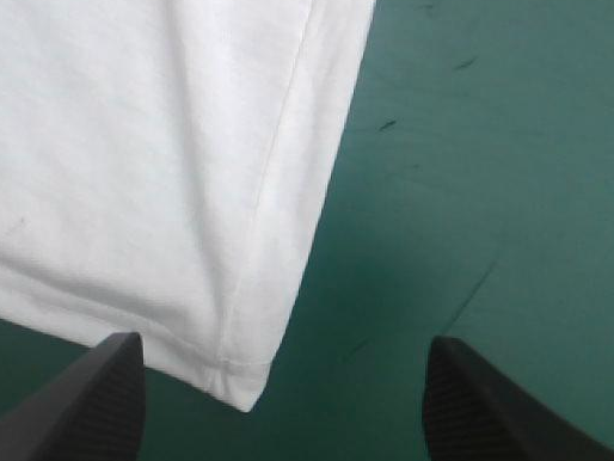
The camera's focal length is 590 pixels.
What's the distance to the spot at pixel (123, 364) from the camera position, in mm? That's 105 mm.
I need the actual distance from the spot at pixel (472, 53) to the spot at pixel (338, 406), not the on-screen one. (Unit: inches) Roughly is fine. Looks like 5 in.
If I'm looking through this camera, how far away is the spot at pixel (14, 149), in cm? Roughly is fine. Maybe 20 cm.
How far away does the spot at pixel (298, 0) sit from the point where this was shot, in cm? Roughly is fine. About 20 cm from the camera.
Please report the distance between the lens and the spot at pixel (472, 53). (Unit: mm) The depth is 204 mm.
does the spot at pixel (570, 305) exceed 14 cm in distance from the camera yes
